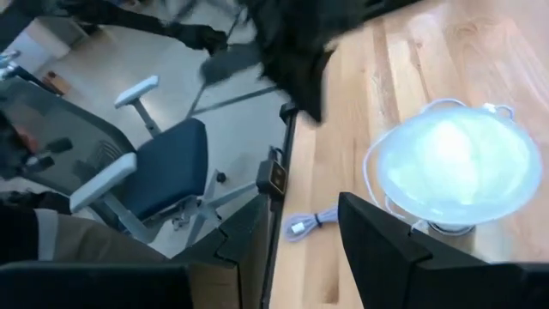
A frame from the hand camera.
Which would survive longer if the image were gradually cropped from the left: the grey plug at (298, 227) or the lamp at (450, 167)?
the lamp
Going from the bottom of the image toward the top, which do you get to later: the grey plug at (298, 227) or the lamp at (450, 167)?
the lamp
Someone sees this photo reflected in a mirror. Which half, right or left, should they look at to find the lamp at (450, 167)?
left
